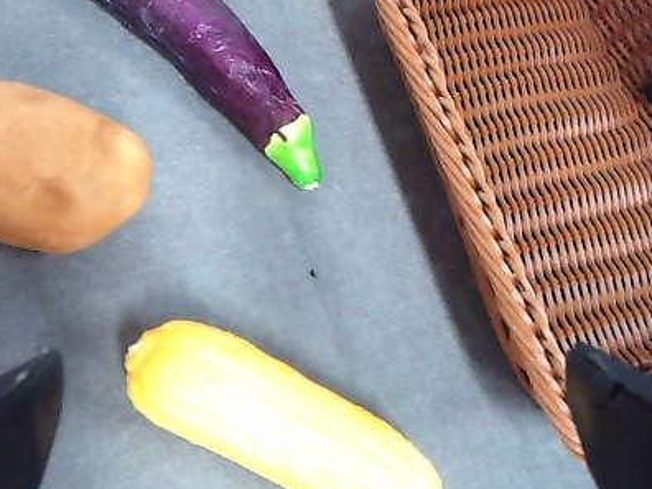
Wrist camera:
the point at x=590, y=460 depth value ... 124 mm.
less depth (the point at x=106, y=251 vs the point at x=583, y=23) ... The point at x=106, y=251.
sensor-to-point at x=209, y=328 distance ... 283 mm.
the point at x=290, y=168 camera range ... 342 mm.
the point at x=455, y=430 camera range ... 336 mm.
